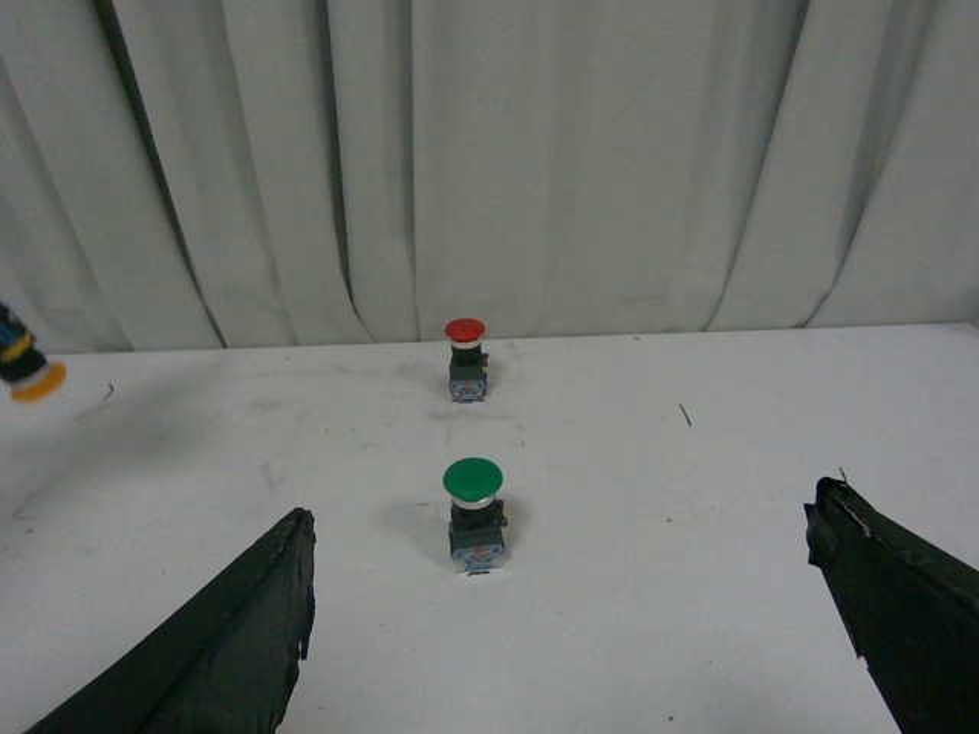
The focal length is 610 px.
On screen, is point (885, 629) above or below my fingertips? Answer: below
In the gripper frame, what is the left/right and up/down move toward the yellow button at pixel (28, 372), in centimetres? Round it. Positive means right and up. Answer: [-31, -13]
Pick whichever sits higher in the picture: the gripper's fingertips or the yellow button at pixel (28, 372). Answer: the yellow button at pixel (28, 372)
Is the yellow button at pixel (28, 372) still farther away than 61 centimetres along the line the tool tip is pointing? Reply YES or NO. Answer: NO
